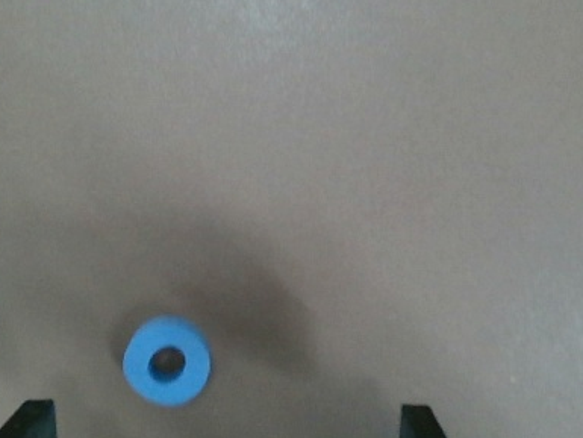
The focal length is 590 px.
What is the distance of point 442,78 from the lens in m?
0.175

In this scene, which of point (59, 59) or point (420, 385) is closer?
point (59, 59)

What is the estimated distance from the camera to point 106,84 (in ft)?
0.548

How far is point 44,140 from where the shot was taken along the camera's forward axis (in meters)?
0.167

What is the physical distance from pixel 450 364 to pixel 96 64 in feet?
0.462

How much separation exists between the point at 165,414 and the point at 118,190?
71 mm

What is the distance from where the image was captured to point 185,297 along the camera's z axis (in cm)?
17.7

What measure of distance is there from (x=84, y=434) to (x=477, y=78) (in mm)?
162

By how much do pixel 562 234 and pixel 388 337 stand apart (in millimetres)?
63

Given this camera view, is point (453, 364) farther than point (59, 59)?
Yes

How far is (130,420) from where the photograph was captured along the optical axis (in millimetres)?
180

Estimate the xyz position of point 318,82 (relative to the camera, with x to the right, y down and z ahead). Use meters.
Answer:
(0.008, -0.040, 0.172)

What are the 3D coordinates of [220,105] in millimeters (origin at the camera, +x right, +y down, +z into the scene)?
(-21, -33, 170)

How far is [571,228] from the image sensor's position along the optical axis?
184 millimetres

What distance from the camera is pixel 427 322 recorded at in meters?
0.184

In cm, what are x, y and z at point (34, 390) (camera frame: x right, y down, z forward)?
(-7.9, 5.2, 17.7)

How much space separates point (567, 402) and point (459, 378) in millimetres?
37

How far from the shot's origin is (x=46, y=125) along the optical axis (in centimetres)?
16.7

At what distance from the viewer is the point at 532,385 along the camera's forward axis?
0.622ft

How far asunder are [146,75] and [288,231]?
0.062 meters
